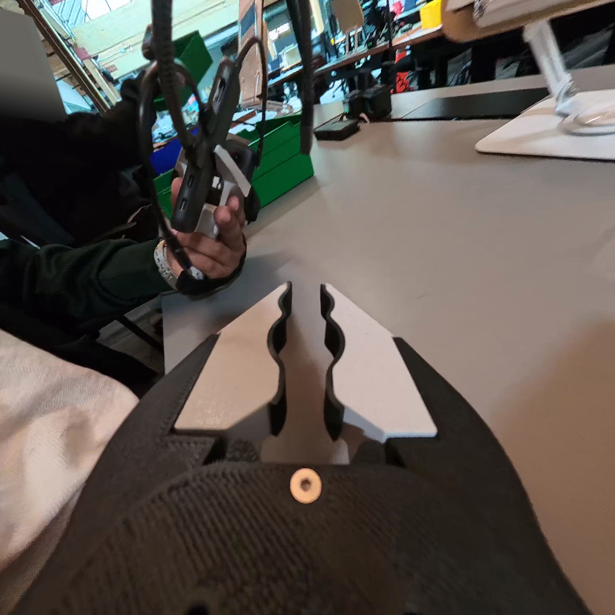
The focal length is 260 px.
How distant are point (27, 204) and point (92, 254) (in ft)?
2.499

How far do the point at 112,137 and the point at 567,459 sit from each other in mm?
1130

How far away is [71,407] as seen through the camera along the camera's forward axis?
0.254 metres

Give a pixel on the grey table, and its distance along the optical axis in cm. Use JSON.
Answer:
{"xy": [432, 249], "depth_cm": 25.5}

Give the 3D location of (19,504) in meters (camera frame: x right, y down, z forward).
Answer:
(-0.196, 0.134, 0.176)

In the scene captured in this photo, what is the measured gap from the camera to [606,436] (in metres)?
0.124

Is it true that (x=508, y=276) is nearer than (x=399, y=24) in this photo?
Yes

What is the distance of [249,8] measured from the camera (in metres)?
0.975

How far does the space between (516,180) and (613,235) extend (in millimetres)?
121

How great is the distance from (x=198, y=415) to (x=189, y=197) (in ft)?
0.521

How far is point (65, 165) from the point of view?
79.1 centimetres

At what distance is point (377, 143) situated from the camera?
1.698 feet

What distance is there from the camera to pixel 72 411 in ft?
0.824

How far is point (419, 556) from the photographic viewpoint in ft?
0.136

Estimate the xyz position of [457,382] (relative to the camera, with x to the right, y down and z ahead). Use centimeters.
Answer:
(9.6, 4.8, 16.5)

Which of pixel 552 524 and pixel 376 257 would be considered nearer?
pixel 552 524

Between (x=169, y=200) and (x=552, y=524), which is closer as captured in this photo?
(x=552, y=524)

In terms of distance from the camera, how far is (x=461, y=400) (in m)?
0.071
